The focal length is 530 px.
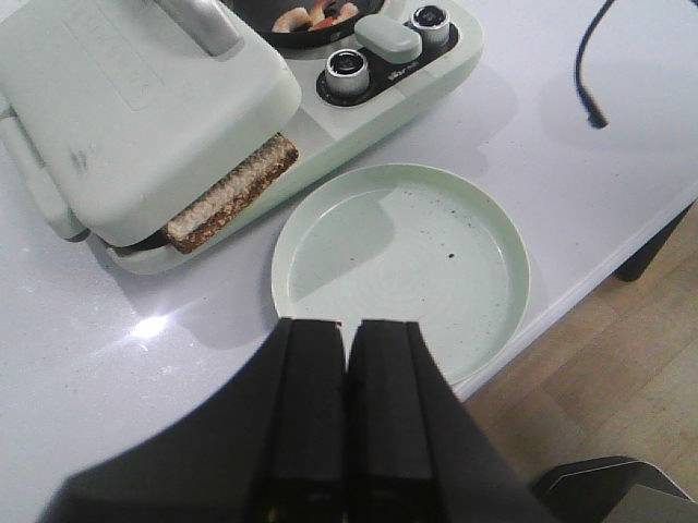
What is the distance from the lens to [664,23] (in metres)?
0.521

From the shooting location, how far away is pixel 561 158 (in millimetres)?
449

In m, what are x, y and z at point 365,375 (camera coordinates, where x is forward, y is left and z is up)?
(0.093, -0.003, -0.024)

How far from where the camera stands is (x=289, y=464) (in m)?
0.072

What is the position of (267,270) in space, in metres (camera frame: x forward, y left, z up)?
(0.413, 0.063, -0.026)

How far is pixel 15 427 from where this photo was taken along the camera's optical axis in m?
0.363

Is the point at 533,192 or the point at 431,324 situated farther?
the point at 533,192

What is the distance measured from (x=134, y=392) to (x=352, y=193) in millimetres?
217

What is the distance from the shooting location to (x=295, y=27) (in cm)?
46.6

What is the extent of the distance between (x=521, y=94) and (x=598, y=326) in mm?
829

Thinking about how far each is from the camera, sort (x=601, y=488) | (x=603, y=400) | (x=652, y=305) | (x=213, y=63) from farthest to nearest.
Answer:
1. (x=652, y=305)
2. (x=603, y=400)
3. (x=601, y=488)
4. (x=213, y=63)

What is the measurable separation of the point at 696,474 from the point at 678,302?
1.162 ft

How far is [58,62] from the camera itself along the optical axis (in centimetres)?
39.1

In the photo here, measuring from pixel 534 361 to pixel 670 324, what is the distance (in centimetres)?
30.3

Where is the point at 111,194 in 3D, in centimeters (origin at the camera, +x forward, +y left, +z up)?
(32.4, 14.4, 2.6)

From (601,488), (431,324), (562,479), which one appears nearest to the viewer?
(431,324)

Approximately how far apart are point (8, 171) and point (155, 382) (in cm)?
25.7

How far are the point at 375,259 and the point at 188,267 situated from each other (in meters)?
0.147

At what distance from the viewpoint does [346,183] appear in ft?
1.407

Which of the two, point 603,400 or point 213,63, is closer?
point 213,63

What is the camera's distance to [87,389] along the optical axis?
374 mm

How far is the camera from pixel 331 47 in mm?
451

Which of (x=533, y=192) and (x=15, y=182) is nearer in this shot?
(x=533, y=192)
